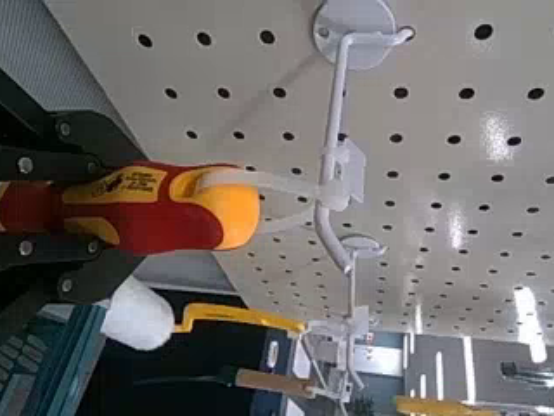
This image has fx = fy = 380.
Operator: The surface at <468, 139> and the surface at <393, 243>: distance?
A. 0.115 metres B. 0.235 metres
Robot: A. 0.115 metres
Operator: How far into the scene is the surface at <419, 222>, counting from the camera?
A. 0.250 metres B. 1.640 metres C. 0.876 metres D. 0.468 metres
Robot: A. 0.250 metres
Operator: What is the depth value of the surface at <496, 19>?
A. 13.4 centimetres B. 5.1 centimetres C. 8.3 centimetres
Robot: A. 13.4 centimetres
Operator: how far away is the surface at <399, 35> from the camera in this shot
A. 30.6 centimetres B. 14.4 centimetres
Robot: B. 14.4 centimetres
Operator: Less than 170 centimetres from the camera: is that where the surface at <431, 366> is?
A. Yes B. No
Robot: B. No
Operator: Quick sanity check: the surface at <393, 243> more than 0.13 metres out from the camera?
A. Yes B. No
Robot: A. Yes
